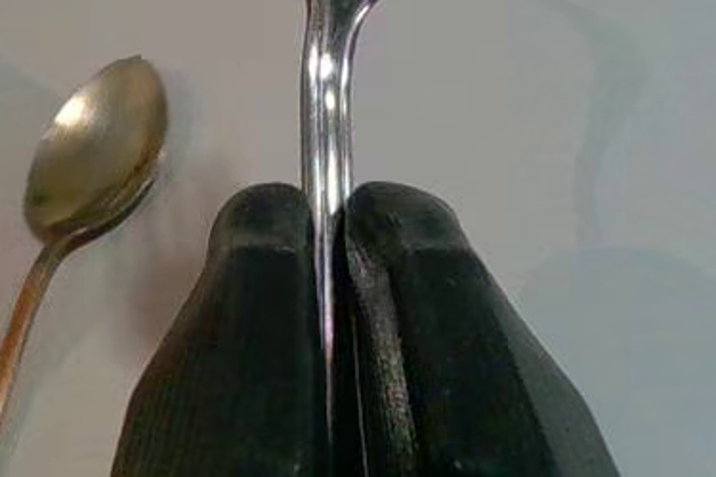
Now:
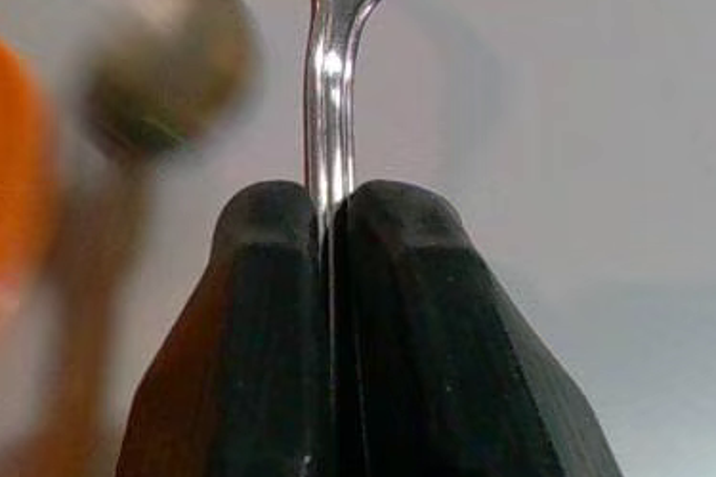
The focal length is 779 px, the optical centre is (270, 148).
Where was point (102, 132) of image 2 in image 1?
[37, 219]
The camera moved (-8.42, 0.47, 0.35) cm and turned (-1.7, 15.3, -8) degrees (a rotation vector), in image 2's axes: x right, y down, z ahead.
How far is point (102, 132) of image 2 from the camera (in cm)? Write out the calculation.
Same point in image 1: (37, 219)
Lens distortion: small
With the camera's turn undone = (37, 219) rotated by (1.7, -15.3, 8) degrees = (-222, 150)
Parallax in x = -222 − 102 = -324 px
Pixels from centre = -222 − 270 = -492 px
Depth = (focal length × move right − pixels from centre × move ahead) / parallax = (779 × (-8.42) − (-492) × 0.35) / (-324) = (-6559.18 − (-172.2)) / (-324) = -6386.98 / (-324) = 19.7 cm
